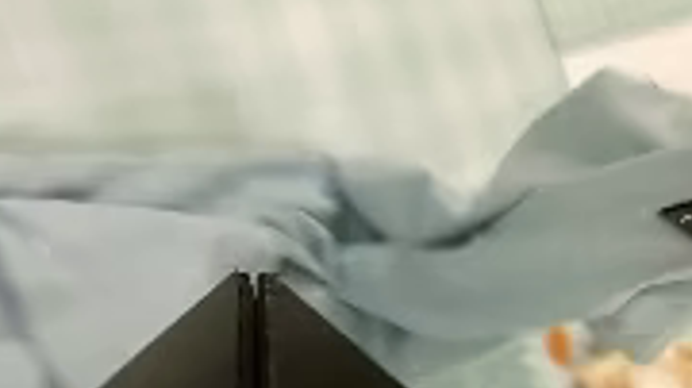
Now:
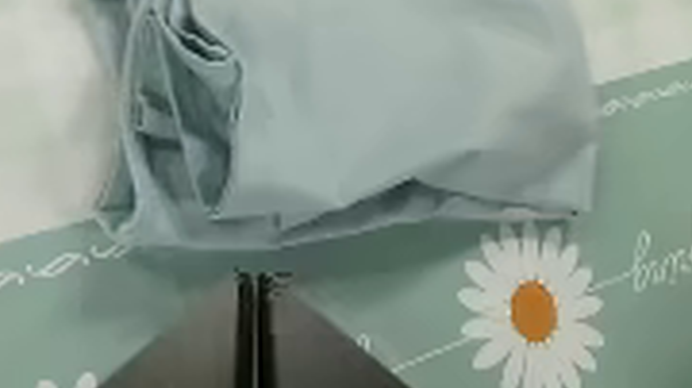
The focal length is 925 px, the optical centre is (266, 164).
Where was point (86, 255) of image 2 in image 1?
out of view
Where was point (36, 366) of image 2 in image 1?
out of view
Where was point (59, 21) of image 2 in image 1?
out of view
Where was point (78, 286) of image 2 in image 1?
out of view
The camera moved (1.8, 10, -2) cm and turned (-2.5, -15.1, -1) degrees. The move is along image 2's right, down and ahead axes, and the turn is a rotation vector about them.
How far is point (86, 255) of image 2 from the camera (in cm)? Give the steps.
In image 1: out of view, so can't triangulate
Depth: about 47.3 cm
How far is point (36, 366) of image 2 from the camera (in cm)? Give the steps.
In image 1: out of view, so can't triangulate
Depth: about 45.1 cm
